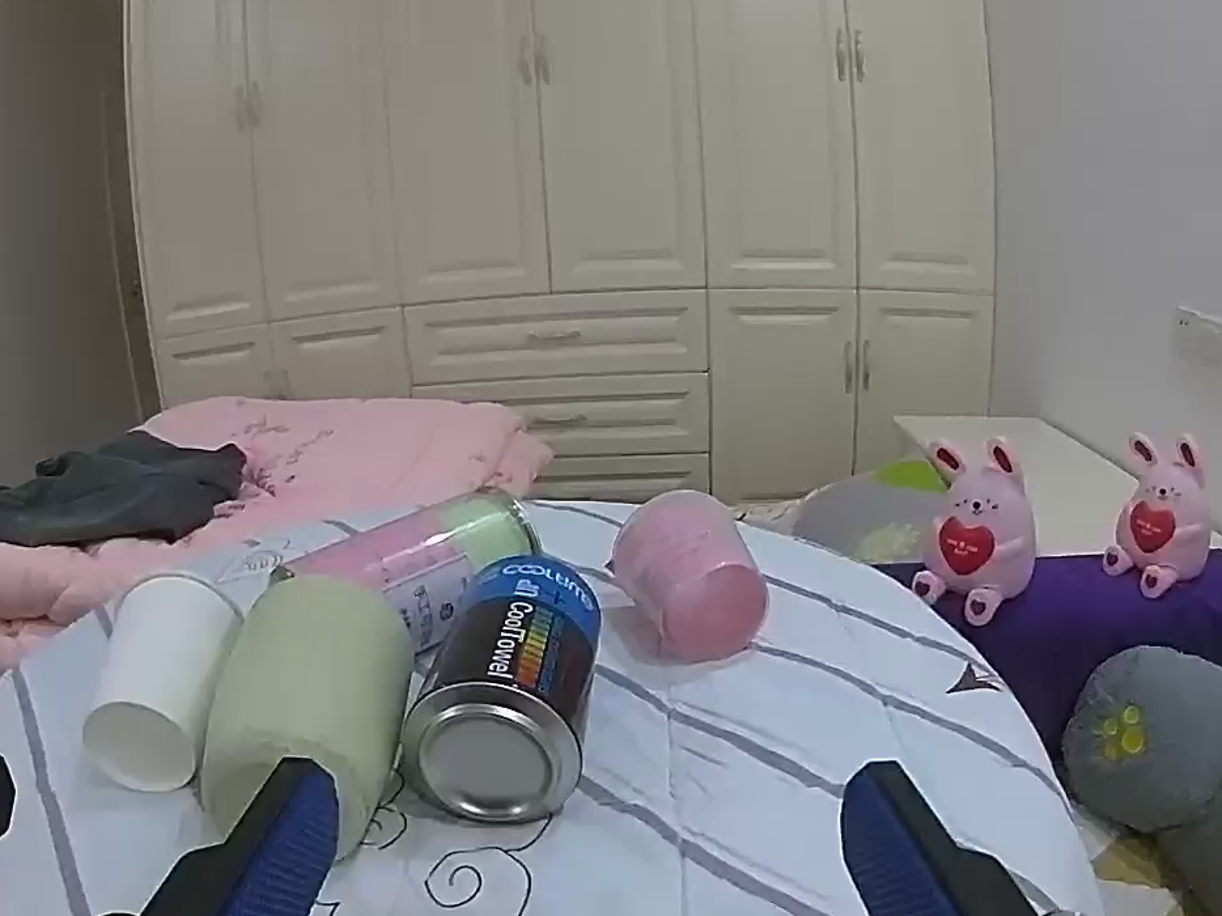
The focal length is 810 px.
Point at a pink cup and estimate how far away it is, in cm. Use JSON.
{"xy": [691, 590], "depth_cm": 36.7}
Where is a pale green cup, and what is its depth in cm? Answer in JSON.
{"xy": [298, 699], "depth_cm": 26.4}
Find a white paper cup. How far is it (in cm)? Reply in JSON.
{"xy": [156, 682], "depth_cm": 29.7}
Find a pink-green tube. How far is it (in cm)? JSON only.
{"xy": [429, 551], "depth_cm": 39.0}
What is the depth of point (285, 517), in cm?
109.3
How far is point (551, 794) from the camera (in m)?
0.280
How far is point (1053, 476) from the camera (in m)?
1.319
